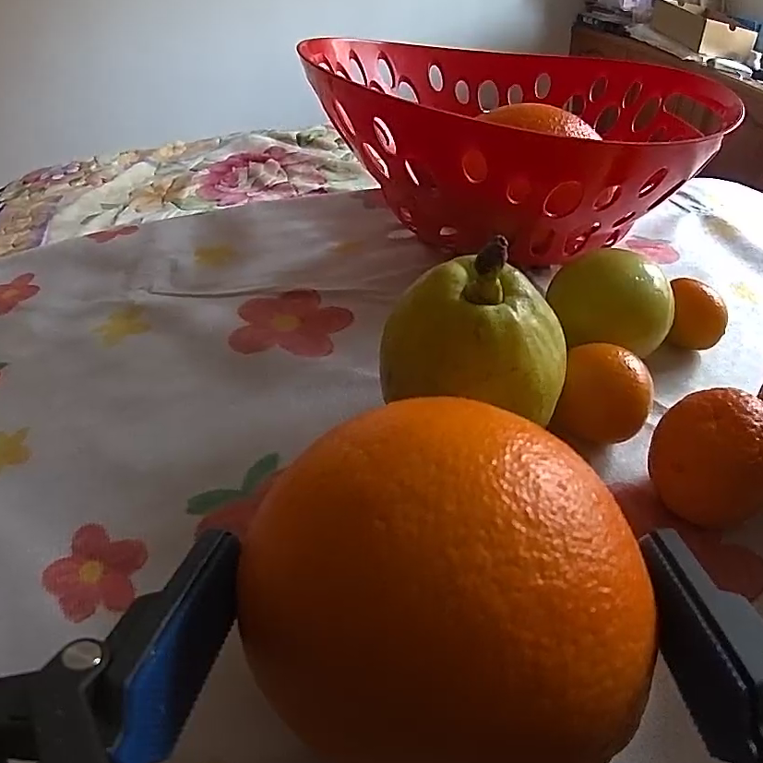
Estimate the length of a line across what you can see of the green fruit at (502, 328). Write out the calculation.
True span ≈ 4.9 cm
Endpoints: (392, 311), (563, 338)
Span in pixels = √((563 - 392)² + (338 - 311)²) = 173 px
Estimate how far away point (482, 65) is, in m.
0.364
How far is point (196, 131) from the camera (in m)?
1.758
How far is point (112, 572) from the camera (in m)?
0.143
